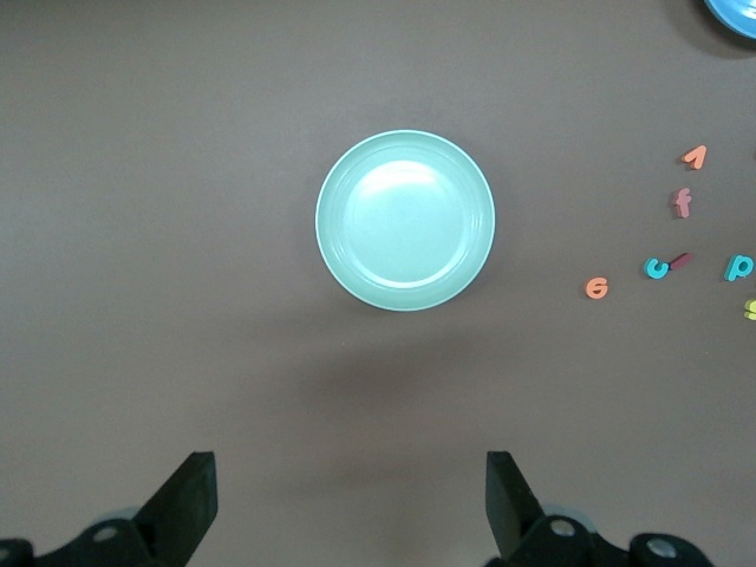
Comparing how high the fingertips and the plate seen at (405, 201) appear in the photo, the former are lower.
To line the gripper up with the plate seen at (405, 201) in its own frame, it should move 0.037 metres to the right and 0.129 metres up.
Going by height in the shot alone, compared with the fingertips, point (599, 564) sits lower.
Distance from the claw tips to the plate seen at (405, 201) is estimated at 0.388 metres.
